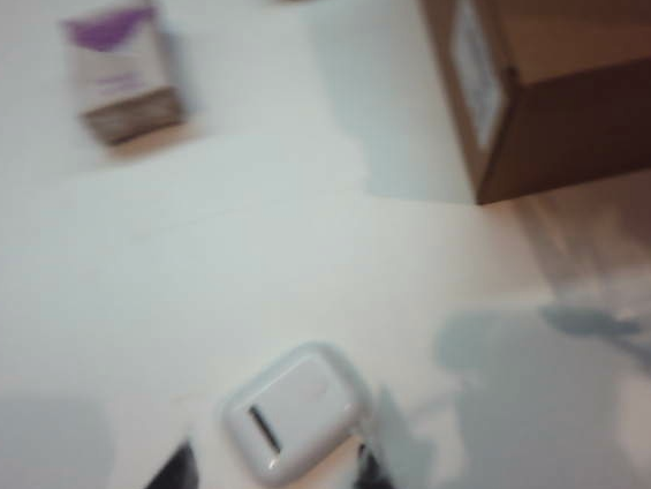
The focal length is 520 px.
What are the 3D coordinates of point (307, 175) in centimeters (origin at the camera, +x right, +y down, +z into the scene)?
(-1.0, -3.8, 29.4)

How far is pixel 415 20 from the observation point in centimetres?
32.8

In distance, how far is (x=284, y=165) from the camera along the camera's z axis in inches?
11.77

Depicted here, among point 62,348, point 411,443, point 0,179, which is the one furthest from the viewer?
point 0,179

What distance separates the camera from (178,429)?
0.806 feet

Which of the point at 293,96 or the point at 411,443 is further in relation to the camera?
the point at 293,96

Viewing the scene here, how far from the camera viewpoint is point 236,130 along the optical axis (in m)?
0.315

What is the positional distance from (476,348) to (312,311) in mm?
80

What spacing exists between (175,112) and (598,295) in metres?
0.249

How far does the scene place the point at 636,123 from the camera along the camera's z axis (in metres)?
0.219

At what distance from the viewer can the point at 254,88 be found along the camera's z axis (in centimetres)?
32.7

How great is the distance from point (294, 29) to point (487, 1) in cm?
16.4

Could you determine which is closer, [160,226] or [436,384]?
[436,384]

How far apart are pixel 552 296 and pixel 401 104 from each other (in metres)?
0.136

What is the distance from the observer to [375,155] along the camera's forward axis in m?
0.292

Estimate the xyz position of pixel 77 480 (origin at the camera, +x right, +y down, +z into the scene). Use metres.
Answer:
(-0.115, 0.110, 0.243)

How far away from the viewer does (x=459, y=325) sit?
24.6cm

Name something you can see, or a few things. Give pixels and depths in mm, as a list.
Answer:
- earphone case (293, 413): 220 mm
